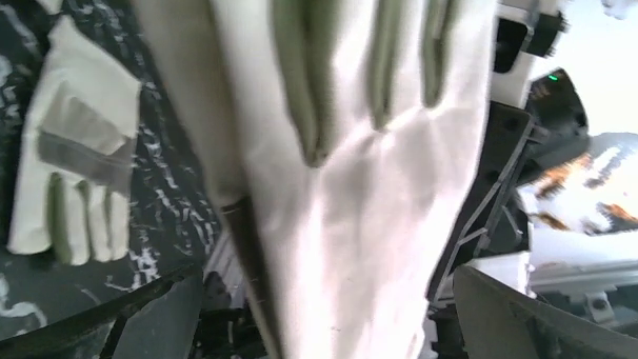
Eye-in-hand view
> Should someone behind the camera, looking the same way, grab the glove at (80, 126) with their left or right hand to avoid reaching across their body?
left
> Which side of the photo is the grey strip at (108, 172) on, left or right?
left
